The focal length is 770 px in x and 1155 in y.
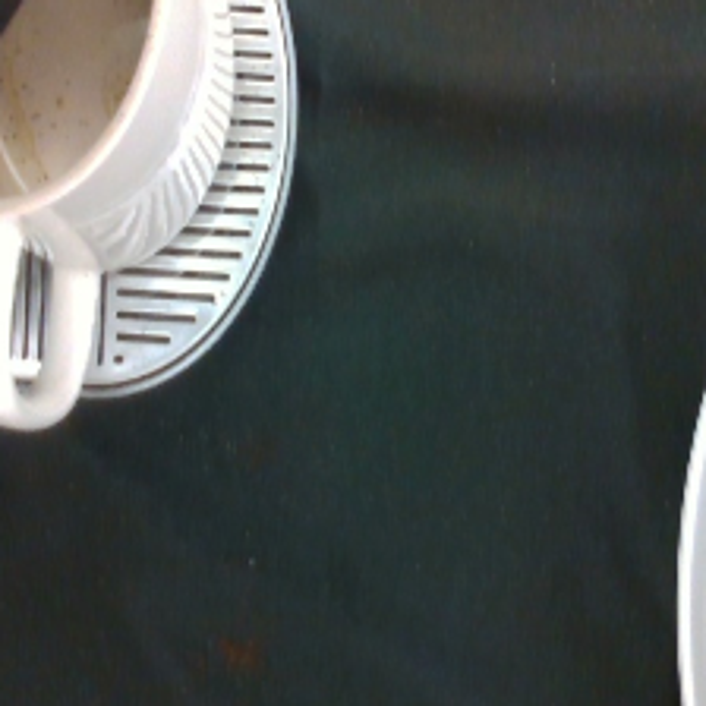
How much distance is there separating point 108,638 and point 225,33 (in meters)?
0.165

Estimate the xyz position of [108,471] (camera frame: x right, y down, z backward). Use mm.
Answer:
(-103, 31, -314)

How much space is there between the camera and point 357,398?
31.6 cm

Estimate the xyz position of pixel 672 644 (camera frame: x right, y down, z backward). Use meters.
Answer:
(0.123, 0.077, -0.313)

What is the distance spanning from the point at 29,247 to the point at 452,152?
6.43 inches

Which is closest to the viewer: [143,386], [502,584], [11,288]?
[11,288]

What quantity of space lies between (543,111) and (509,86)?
0.016m

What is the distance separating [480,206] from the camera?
1.044ft

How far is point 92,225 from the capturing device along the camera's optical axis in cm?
23.7

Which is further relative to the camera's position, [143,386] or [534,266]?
[534,266]

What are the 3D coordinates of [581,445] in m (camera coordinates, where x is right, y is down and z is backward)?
(0.088, 0.025, -0.316)

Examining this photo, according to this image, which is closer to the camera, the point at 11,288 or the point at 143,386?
the point at 11,288

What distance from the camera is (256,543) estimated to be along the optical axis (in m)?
0.314

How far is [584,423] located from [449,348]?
5.8 centimetres

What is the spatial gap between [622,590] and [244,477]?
156 mm

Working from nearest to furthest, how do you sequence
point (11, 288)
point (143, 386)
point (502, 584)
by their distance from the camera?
point (11, 288) < point (143, 386) < point (502, 584)

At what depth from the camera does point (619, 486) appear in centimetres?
31.5

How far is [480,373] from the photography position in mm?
316

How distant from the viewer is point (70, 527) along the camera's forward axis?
1.027 ft

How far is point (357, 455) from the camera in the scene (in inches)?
12.41

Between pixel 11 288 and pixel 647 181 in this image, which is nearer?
pixel 11 288

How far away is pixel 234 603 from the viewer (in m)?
0.313

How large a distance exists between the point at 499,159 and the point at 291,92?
0.087 m
